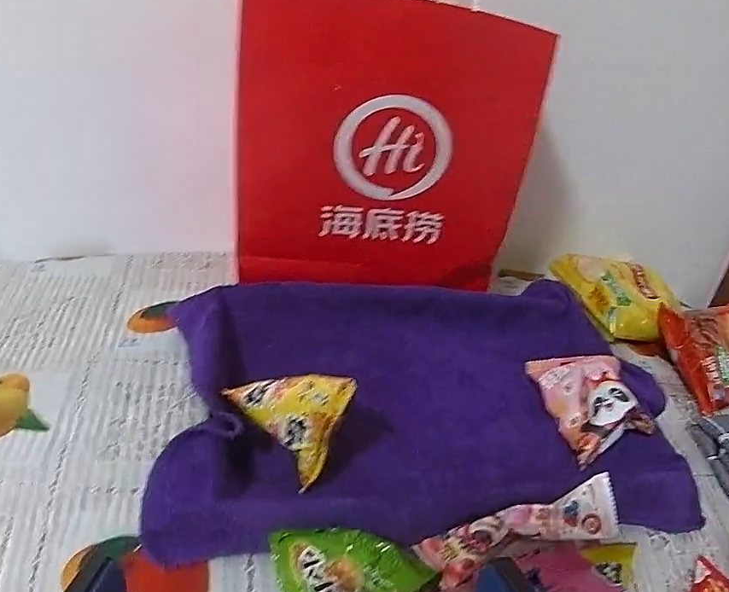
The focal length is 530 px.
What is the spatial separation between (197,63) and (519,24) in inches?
10.60

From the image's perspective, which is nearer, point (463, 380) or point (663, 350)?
point (463, 380)

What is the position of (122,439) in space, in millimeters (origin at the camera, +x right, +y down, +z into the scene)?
(-156, 88, 303)

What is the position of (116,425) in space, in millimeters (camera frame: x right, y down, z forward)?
(-165, 81, 314)

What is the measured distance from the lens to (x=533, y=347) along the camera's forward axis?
17.83 inches

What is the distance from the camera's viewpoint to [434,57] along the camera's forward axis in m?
0.343

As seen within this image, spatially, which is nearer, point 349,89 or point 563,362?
point 349,89

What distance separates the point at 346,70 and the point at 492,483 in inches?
11.47

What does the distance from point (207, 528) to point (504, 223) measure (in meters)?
0.331

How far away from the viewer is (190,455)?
0.259 metres

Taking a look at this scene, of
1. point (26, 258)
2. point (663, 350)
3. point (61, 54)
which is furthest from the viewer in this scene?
point (663, 350)

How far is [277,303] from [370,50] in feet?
0.673

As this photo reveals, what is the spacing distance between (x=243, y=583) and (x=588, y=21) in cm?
57.4

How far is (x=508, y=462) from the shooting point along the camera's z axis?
33.6 centimetres

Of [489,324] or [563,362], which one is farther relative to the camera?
[489,324]

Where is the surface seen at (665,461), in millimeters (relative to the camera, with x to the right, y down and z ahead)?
(224, 105, 326)

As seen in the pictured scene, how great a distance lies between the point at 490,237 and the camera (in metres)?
0.439

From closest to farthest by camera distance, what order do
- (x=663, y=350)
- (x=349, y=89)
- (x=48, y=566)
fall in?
(x=48, y=566)
(x=349, y=89)
(x=663, y=350)

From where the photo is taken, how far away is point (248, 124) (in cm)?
35.4

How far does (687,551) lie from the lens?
0.300 metres

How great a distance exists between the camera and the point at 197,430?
27.1 cm

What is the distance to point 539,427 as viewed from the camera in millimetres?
372

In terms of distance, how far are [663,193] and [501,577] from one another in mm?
633
